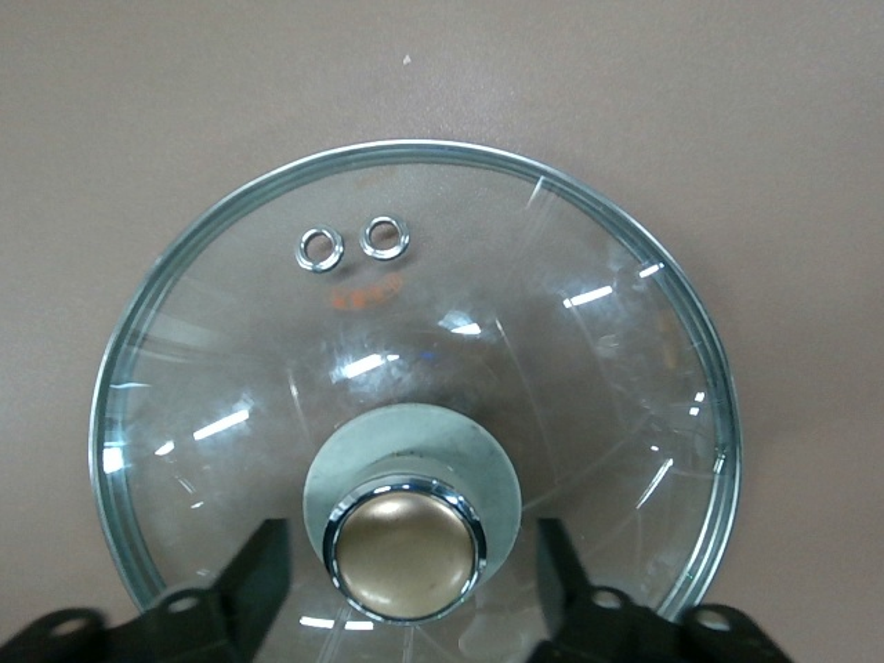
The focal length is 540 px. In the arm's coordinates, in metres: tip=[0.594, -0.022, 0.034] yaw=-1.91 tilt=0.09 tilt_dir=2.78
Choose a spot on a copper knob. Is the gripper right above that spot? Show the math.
Copper knob: at (405, 553)
Spot straight below the gripper: (412, 539)
Offset right in the image: about 0.001 m
Offset up in the image: about 0.016 m (measured in the arm's xy plane; from this camera angle, the point appears below the landing spot)
Image right, in the arm's axes = (cos(yaw), sin(yaw)) = (cos(-1.91), sin(-1.91)) = (-0.333, -0.943)
Image up, in the arm's axes = (-sin(yaw), cos(yaw)) = (0.943, -0.333)
Move = offset right * image right + offset up * image up = 0.001 * (-0.333, -0.943) + 0.016 * (0.943, -0.333) = (0.015, -0.006) m
Goal = tip + move = (0.594, -0.022) + (0.015, -0.006) = (0.609, -0.028) m
Distance to move = sqrt(0.015^2 + (-0.006)^2) = 0.016 m
Lined up (within 0.02 m)? 0.016 < 0.02, so yes
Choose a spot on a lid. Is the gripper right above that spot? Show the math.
Lid: at (413, 303)
Spot straight below the gripper: (412, 539)
Offset right in the image: about 0.000 m
Offset up in the image: about 0.069 m
Image right, in the arm's axes = (cos(yaw), sin(yaw)) = (cos(-1.91), sin(-1.91)) = (-0.333, -0.943)
Image up, in the arm's axes = (-sin(yaw), cos(yaw)) = (0.943, -0.333)
Move = offset right * image right + offset up * image up = 0.000 * (-0.333, -0.943) + 0.069 * (0.943, -0.333) = (0.065, -0.023) m
Goal = tip + move = (0.594, -0.022) + (0.065, -0.023) = (0.659, -0.045) m
Distance to move = sqrt(0.065^2 + (-0.023)^2) = 0.069 m
Lined up (within 0.02 m)? 0.069 >= 0.02, so no
